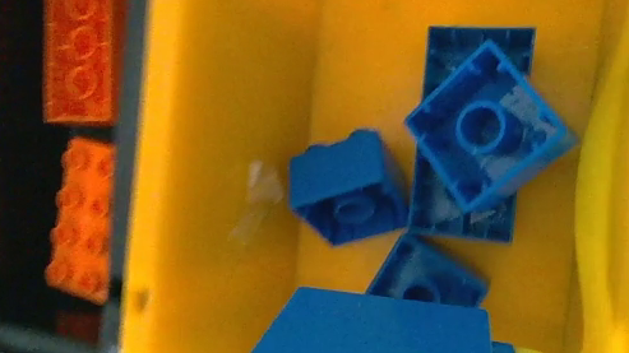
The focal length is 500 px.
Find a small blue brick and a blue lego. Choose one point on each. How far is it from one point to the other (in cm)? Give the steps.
Small blue brick: at (485, 130), depth ≈ 13.5 cm
Blue lego: at (346, 187), depth ≈ 15.0 cm
Difference in the image plane ≈ 4.1 cm
Depth difference = 15.0 − 13.5 = 1.5 cm
Straight-line distance = √(difference in the image plane² + depth difference²) = √(4.1² + 1.5²) = 4.4 cm
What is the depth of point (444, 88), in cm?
13.3
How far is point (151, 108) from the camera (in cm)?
12.2
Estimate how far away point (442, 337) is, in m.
0.09
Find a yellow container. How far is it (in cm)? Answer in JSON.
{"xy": [295, 3], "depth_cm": 16.3}
